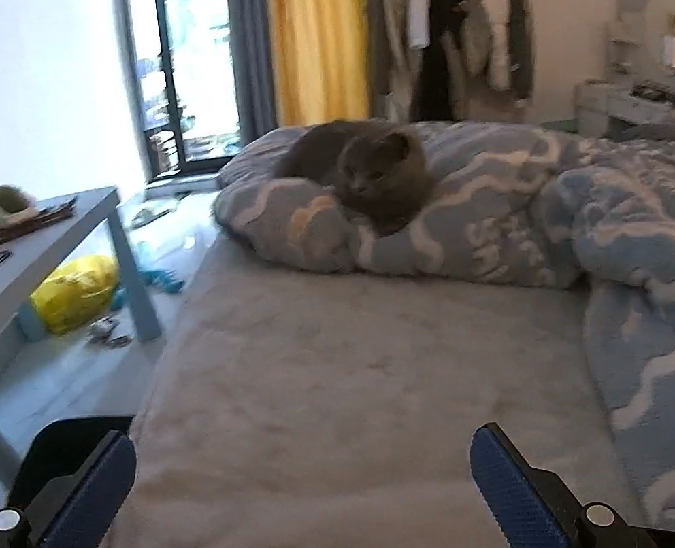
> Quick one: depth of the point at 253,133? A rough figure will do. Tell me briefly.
Measured from the camera, the point at 253,133 is 204 cm away.
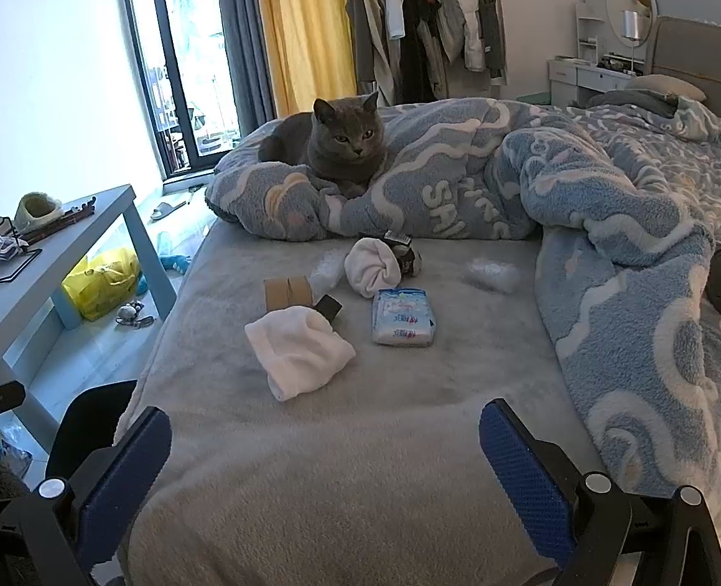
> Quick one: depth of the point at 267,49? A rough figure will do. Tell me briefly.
Measured from the camera, the point at 267,49 is 170 cm away.
